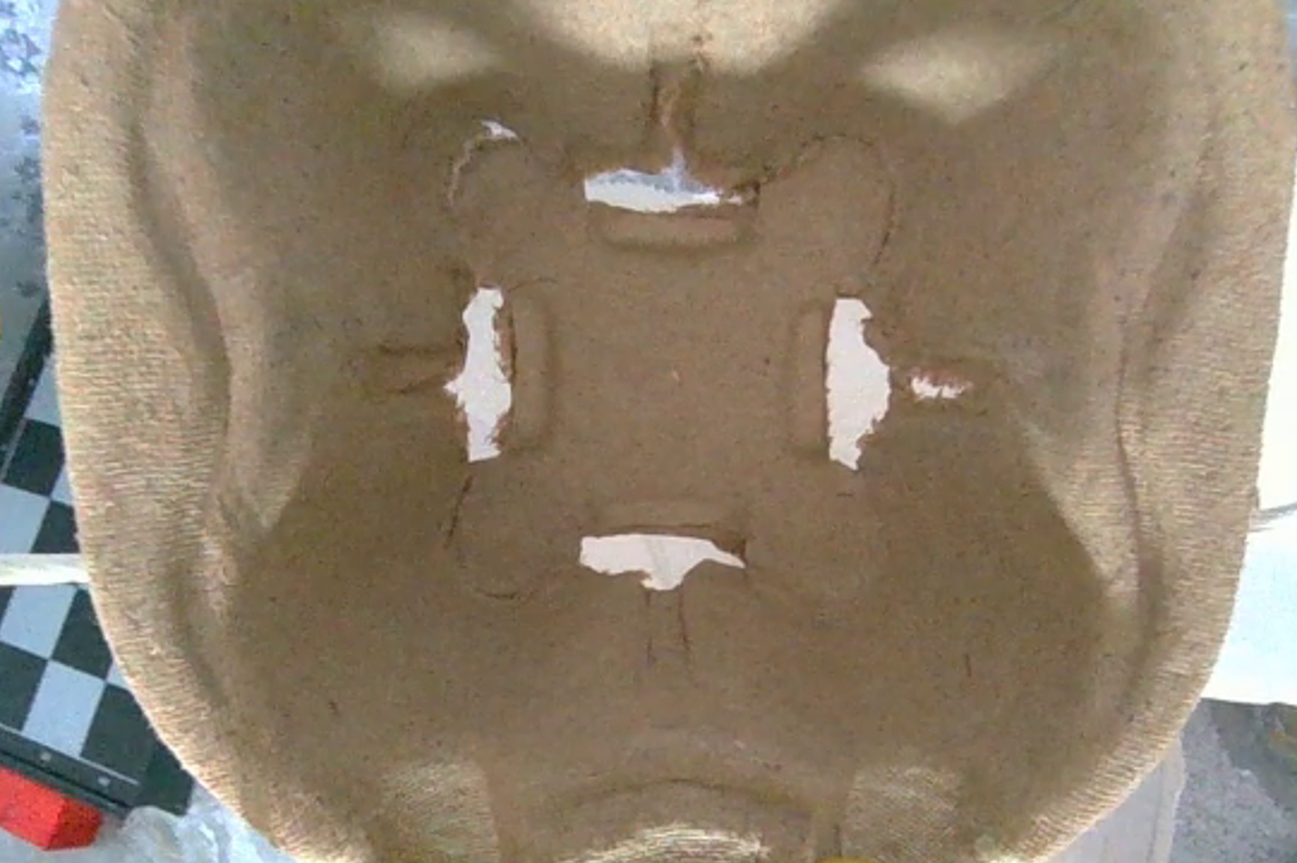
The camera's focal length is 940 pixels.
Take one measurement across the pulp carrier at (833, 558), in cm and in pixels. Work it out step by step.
Real size ≈ 9.5 cm
Edges: (89, 558), (1240, 558)
Size in pixels = 1240 - 89 = 1151 px
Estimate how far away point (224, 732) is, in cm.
8.3
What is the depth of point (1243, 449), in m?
0.07
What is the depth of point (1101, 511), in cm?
8.4
